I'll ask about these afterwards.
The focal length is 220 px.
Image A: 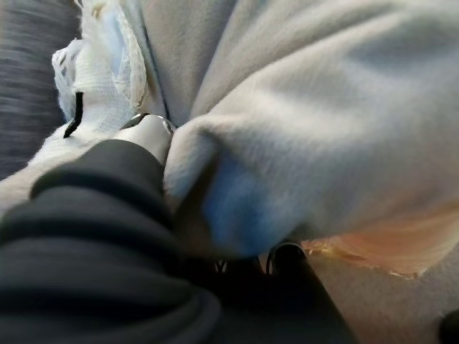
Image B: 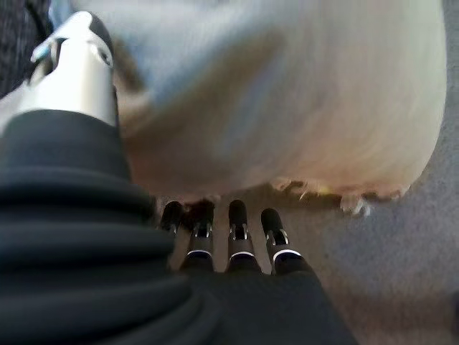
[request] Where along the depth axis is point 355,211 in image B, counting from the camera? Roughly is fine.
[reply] Approximately 34 centimetres.
